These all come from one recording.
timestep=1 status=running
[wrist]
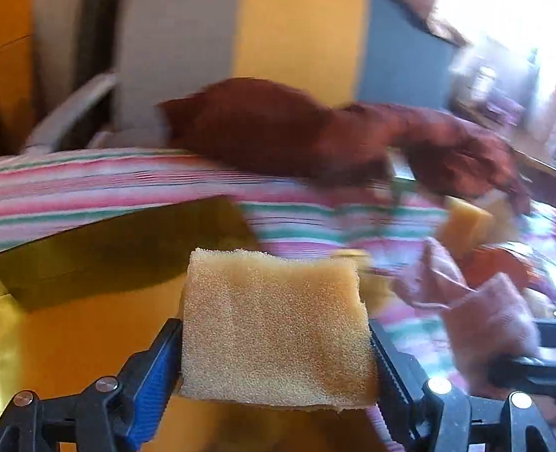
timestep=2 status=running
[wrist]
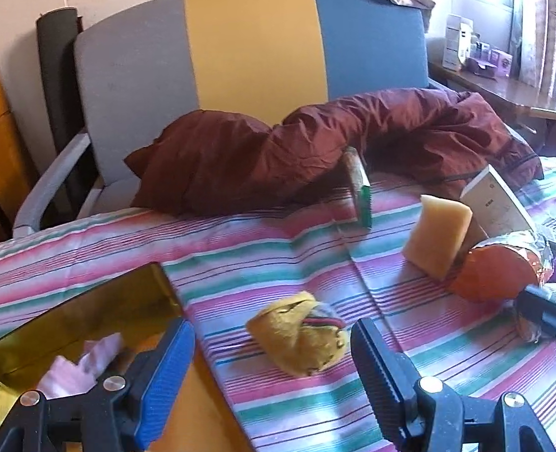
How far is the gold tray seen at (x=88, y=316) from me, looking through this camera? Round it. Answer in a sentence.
The depth is 26 cm.
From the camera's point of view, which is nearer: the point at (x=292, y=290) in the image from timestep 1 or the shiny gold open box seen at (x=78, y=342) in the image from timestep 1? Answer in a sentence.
It's the point at (x=292, y=290) in the image from timestep 1.
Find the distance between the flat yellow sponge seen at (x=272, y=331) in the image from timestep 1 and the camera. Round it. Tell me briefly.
About 10 cm.
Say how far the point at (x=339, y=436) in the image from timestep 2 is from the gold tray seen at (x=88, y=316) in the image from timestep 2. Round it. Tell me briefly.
Straight line: 25 cm.
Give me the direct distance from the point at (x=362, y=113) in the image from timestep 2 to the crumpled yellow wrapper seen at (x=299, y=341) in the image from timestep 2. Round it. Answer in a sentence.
I'd say 29 cm.
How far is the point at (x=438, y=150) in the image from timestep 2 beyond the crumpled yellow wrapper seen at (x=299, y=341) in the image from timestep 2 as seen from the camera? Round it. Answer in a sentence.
The gap is 18 cm.
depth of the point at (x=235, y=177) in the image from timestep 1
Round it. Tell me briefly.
About 40 cm.
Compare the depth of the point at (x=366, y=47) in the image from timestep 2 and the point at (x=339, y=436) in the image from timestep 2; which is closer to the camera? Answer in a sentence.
It looks like the point at (x=339, y=436) in the image from timestep 2 is nearer.
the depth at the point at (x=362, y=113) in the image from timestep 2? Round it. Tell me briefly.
Roughly 37 cm.
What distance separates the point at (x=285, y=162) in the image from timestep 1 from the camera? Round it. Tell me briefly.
Roughly 38 cm from the viewpoint.
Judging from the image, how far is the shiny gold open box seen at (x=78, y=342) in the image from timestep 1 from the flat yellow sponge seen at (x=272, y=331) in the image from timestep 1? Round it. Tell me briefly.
Close to 21 cm.
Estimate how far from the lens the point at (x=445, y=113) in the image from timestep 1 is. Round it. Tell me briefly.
47 cm.
